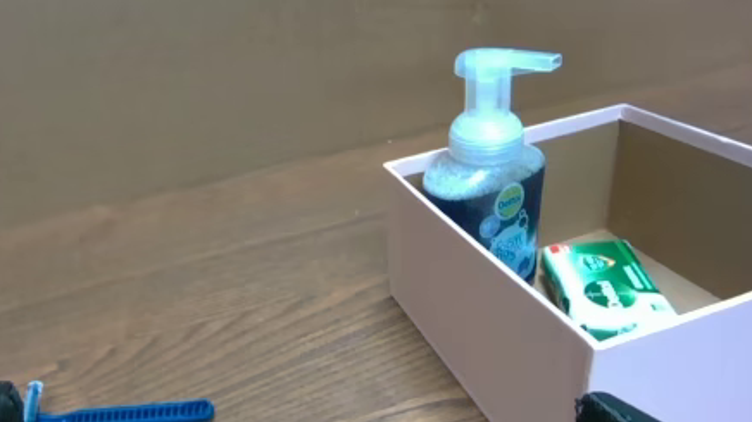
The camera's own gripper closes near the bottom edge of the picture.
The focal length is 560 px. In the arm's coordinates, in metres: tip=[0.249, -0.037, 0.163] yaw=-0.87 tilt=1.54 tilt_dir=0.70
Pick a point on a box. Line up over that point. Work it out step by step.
Box: pixel (732, 214)
Spot straight below the gripper: below the picture
Offset right in the picture ≈ 0.244 m
Offset up in the picture ≈ 0.221 m
Picture right, in the arm's axes = (cos(yaw), sin(yaw)) = (cos(-0.87), sin(-0.87)) = (0.645, -0.764)
Picture up, in the arm's axes = (-sin(yaw), cos(yaw)) = (0.764, 0.645)
Move = offset right · picture right + offset up · picture up = 0.244 · (0.645, -0.764) + 0.221 · (0.764, 0.645) = (0.326, -0.044) m
Goal = tip + move = (0.249, -0.037) + (0.326, -0.044) = (0.575, -0.081) m
Length of the move = √(0.326² + (-0.044)²) = 0.329 m
Lined up already (within 0.02 m)? 0.329 ≥ 0.02, so no
